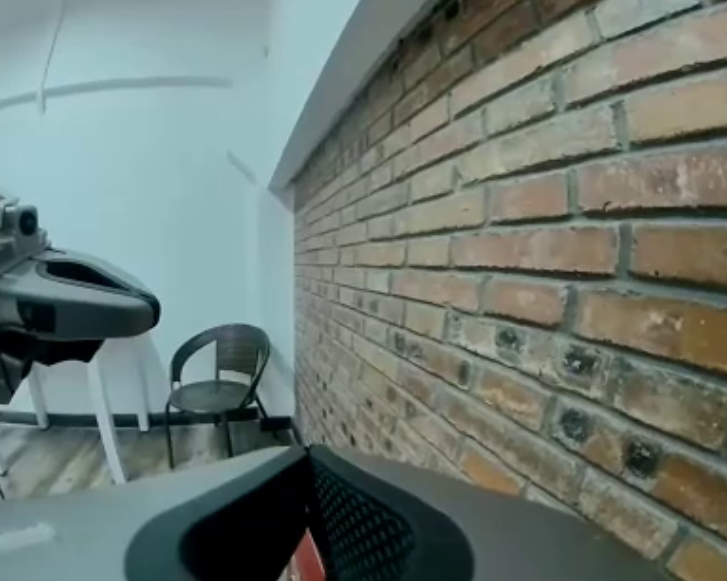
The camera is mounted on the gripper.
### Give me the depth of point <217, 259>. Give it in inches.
57.3 in.

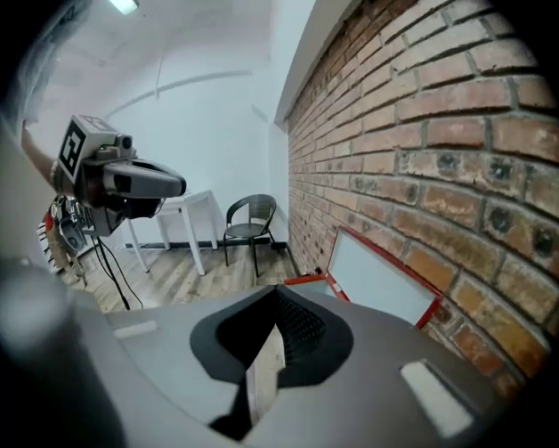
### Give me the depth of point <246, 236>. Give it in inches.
43.7 in.

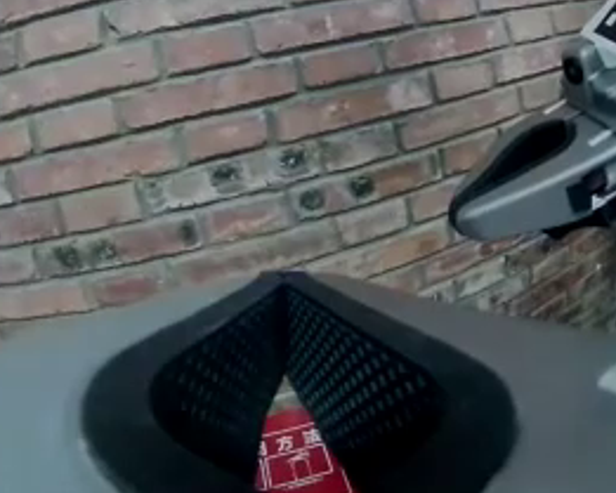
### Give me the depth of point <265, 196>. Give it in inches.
19.1 in.

